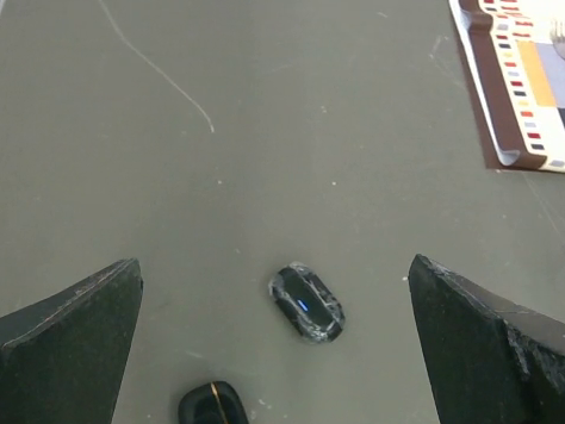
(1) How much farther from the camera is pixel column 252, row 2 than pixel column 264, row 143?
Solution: about 87 millimetres
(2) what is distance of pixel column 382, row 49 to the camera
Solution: about 522 millimetres
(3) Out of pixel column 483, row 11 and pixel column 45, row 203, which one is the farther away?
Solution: pixel column 483, row 11
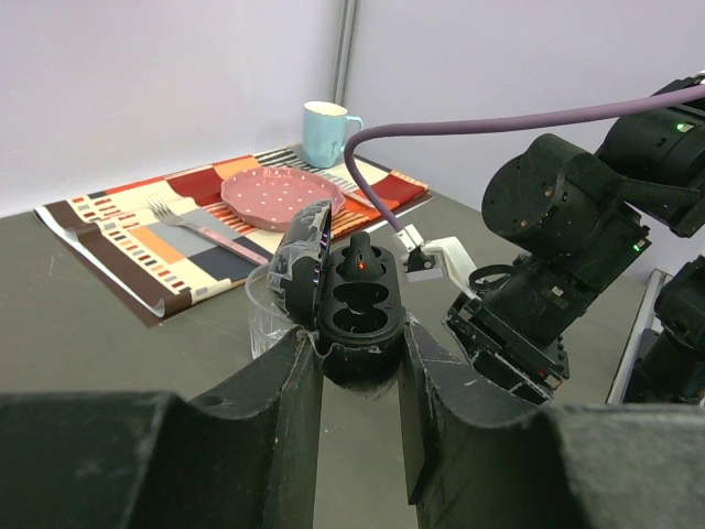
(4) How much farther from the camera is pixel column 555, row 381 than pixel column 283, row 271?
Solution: about 201 millimetres
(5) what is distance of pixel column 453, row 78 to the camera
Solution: about 820 millimetres
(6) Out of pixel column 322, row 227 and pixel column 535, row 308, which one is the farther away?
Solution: pixel column 535, row 308
